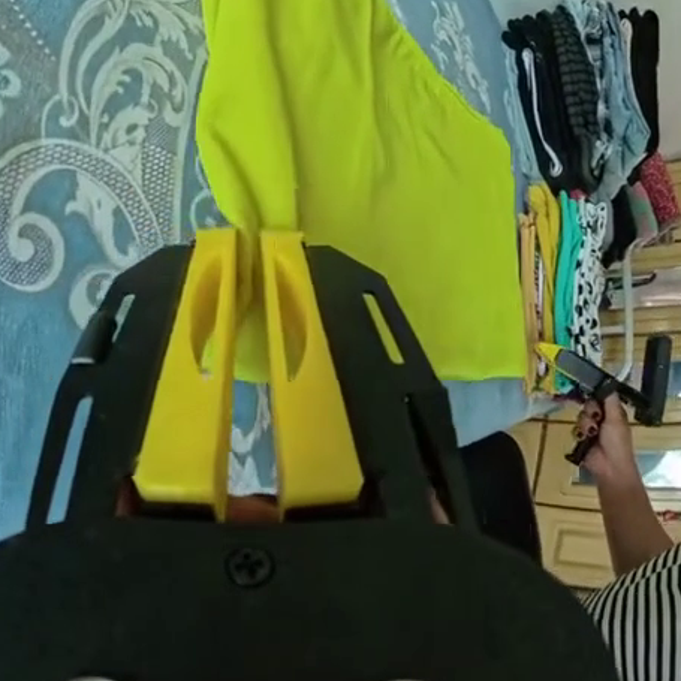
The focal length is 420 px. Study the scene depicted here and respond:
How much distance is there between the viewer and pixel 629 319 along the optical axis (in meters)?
1.763

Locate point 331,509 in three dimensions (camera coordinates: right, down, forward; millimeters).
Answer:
(-1, 29, 71)

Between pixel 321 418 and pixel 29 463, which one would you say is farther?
pixel 29 463

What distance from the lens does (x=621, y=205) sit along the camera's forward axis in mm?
1418

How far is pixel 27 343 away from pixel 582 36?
1327mm

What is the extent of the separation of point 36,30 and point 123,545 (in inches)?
9.05

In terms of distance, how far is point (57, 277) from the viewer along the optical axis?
16.3 centimetres

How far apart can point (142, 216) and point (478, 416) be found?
59.6 centimetres

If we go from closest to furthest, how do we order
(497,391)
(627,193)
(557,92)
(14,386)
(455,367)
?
1. (14,386)
2. (455,367)
3. (497,391)
4. (557,92)
5. (627,193)

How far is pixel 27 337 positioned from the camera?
153 millimetres

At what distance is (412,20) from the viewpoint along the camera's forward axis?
19.55 inches

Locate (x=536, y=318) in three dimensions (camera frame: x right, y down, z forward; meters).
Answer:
(0.425, -0.033, 0.878)

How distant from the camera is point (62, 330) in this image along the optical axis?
0.167 meters

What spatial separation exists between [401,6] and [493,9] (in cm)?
77.3

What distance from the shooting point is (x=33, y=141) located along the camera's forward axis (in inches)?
5.70

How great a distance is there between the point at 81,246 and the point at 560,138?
1144mm

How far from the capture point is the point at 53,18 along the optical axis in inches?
5.40

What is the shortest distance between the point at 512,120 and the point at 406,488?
1161 millimetres

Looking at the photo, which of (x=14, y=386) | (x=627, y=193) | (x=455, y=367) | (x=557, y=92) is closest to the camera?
(x=14, y=386)

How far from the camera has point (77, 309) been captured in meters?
0.172

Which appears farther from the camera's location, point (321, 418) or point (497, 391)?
point (497, 391)

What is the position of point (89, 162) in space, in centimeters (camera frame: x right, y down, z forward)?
(-12.4, -8.6, 17.0)

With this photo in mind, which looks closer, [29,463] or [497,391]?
[29,463]
